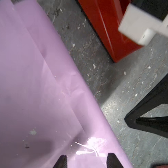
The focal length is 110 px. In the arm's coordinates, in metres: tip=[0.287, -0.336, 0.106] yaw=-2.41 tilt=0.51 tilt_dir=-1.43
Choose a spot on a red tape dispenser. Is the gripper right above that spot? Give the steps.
Red tape dispenser: pixel (110, 26)
Where the gripper would land: (80, 150)
Error right in the picture ≈ 0.051 m
Error up in the picture ≈ 0.138 m
Picture right, in the arm's axes = (cos(yaw), sin(yaw)) = (cos(-2.41), sin(-2.41)) = (-0.744, -0.668)
Picture up, in the arm's axes = (-sin(yaw), cos(yaw)) = (0.668, -0.744)
Move = error right × picture right + error up × picture up = 0.051 × (-0.744, -0.668) + 0.138 × (0.668, -0.744) = (0.054, -0.137) m
Target = tip + move = (0.287, -0.336) + (0.054, -0.137) = (0.341, -0.473) m
Distance to move = √(0.054² + (-0.137)²) = 0.147 m
Lined up (within 0.02 m)? 0.147 ≥ 0.02, so no
